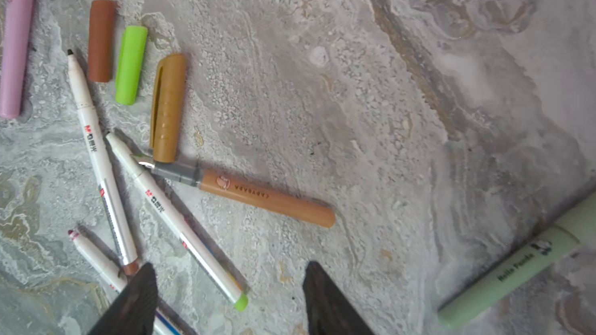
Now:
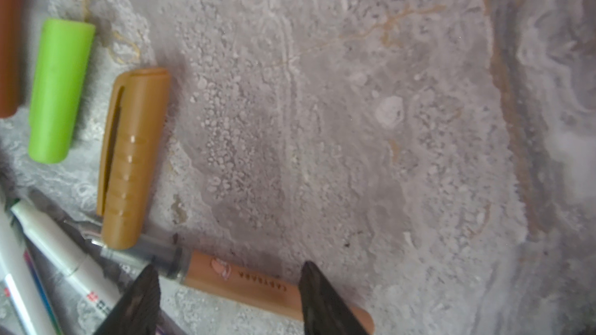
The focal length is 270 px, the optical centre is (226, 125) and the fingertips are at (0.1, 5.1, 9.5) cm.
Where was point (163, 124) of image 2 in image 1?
[185, 81]
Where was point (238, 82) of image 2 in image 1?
[224, 51]
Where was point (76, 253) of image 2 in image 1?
[139, 166]
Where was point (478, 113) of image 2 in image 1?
[377, 50]
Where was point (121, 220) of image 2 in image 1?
[163, 141]
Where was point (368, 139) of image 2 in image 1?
[309, 76]
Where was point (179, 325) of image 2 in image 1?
[205, 228]
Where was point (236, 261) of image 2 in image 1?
[238, 171]
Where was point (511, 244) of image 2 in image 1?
[438, 144]
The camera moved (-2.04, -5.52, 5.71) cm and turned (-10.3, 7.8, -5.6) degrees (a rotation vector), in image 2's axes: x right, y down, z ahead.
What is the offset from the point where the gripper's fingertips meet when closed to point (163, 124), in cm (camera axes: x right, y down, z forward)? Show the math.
Same point in image 1: (185, 81)
Lens distortion: small
With the camera's turn undone = (185, 81) rotated by (10.3, -7.8, 5.6) degrees = (151, 21)
Shift in y = 21 − 124 = -103 px
Pixels from centre = 21 − 125 = -104 px
Depth = (focal length × move down − pixels from centre × move ahead) ÷ shift = (270 × (-5.52) − (-104) × 5.71) ÷ (-103) = (-1490.4 − (-593.84)) ÷ (-103) = -896.56 ÷ (-103) = 8.7 cm
Right of the camera = (x − centre x) × depth ÷ focal length = (163 − 226) × 8.7 ÷ 270 = -2.0 cm
Down from the camera = (y − centre y) × depth ÷ focal length = (124 − 125) × 8.7 ÷ 270 = 0.0 cm
Offset = (right, down, depth) − fingertips = (-2.0, 0.0, 8.7) − (0.1, 5.1, 9.5) = (-2.1, -5.1, -0.8) cm
Would closing now pinch that exact spot? no
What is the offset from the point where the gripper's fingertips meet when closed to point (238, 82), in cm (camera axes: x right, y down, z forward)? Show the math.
Same point in image 1: (224, 51)
Lens distortion: small
With the camera's turn undone = (224, 51) rotated by (10.3, -7.8, 5.6) degrees = (196, -7)
Shift in y = -7 − 82 = -89 px
Pixels from centre = -7 − 125 = -132 px
Depth = (focal length × move down − pixels from centre × move ahead) ÷ shift = (270 × (-5.52) − (-132) × 5.71) ÷ (-89) = (-1490.4 − (-753.72)) ÷ (-89) = -736.68 ÷ (-89) = 8.3 cm
Right of the camera = (x − centre x) × depth ÷ focal length = (238 − 226) × 8.3 ÷ 270 = 0.4 cm
Down from the camera = (y − centre y) × depth ÷ focal length = (82 − 125) × 8.3 ÷ 270 = -1.3 cm
Offset = (right, down, depth) − fingertips = (0.4, -1.3, 8.3) − (0.1, 5.1, 9.5) = (0.3, -6.4, -1.2) cm
Would closing now pinch that exact spot? no
